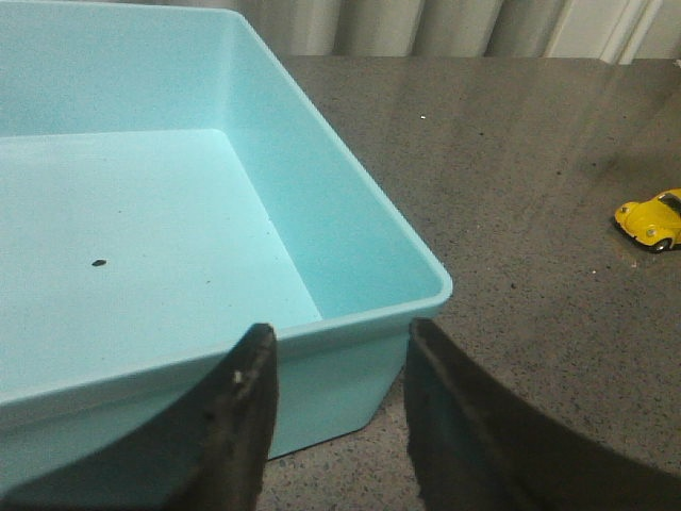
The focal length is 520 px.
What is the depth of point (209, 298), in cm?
30.8
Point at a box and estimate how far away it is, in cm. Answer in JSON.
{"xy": [185, 204], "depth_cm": 37.1}
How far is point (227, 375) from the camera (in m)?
0.09
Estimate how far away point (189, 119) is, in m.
0.44
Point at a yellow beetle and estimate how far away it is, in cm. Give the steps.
Location: (651, 223)
Edge pixels: (646, 201), (661, 251)
Size in pixels = √((661 − 646)² + (251 − 201)²) = 52 px
Physical size ≈ 4.5 cm
Depth = focal length × physical size / size in pixels = 520 × 4.5 / 52 = 45.0 cm
